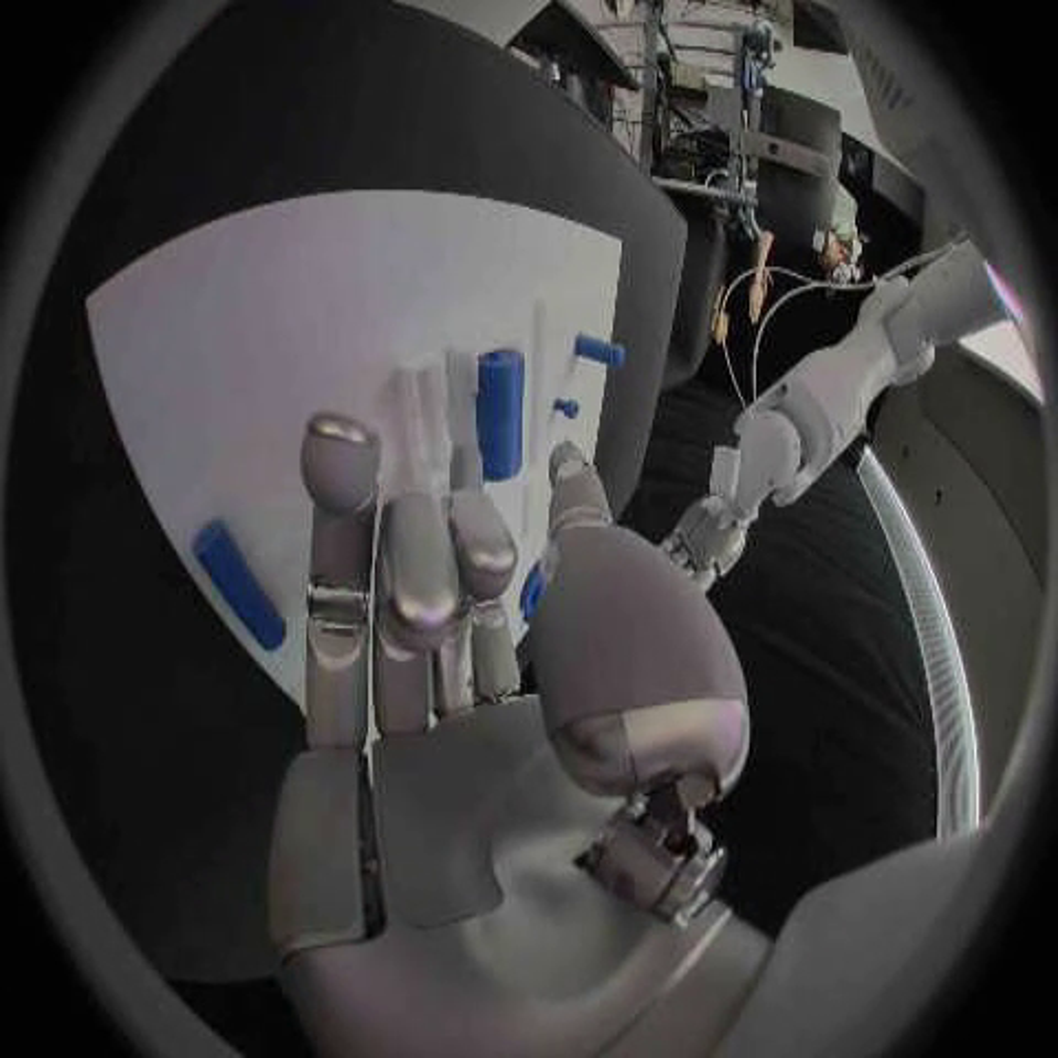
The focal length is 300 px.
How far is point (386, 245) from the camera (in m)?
0.097
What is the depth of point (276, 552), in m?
0.104
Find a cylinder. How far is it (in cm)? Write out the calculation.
Position in the image: (501, 411)
Edges: (477, 416), (521, 416)
Apparent size = 521 - 477 = 44 px
Real size ≈ 2.4 cm
Depth = focal length * real size / apparent size = 300 * 2.4 / 44 = 16.4 cm
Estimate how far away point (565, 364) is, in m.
0.249
